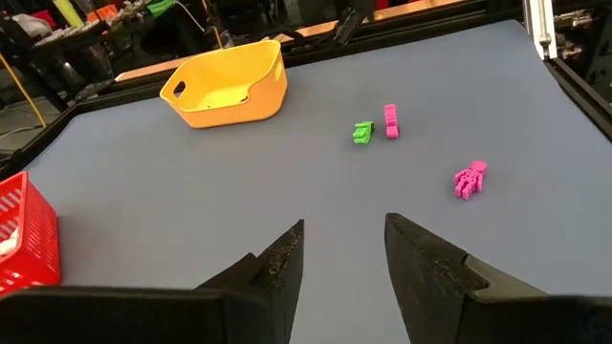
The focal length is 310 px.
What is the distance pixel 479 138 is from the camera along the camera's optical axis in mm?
272

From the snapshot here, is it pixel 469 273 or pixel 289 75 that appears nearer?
pixel 469 273

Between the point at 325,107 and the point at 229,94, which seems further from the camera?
the point at 229,94

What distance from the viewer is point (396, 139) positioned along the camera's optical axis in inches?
11.75

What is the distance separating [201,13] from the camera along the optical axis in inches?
73.80

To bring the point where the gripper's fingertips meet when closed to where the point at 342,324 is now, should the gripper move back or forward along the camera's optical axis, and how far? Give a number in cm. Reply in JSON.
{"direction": "forward", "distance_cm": 8.1}

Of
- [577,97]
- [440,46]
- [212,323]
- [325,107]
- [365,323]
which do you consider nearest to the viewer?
[212,323]

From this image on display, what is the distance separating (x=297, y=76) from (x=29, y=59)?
2.200 meters

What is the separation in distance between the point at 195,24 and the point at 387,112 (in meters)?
1.972

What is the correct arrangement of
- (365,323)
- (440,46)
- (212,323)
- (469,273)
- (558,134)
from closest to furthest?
(212,323)
(469,273)
(365,323)
(558,134)
(440,46)

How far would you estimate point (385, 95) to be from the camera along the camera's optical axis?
35.8cm

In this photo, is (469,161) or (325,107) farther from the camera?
(325,107)

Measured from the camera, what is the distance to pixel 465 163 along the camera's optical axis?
25.6 cm

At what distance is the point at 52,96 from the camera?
2318 mm

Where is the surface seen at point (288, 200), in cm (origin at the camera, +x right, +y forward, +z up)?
(-1.8, 27.9, -2.2)

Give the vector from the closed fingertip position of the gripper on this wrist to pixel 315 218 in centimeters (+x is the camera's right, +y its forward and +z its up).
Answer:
(-0.5, 14.7, -1.6)

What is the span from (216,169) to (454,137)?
0.244 meters

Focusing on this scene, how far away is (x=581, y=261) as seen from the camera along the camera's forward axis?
0.181 metres

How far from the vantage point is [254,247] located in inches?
9.91

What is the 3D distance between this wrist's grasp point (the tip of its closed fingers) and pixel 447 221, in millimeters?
145

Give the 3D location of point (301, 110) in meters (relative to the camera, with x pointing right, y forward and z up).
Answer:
(-0.009, 0.382, 0.080)

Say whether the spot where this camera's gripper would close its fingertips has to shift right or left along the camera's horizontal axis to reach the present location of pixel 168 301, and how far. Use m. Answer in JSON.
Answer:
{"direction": "left", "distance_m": 0.026}

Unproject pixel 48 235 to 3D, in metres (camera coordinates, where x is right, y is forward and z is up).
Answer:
(-0.256, 0.301, -0.059)

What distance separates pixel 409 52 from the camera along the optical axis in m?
0.415

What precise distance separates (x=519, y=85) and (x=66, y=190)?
0.542 m

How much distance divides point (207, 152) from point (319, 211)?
0.179m

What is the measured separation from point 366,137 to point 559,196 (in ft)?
0.512
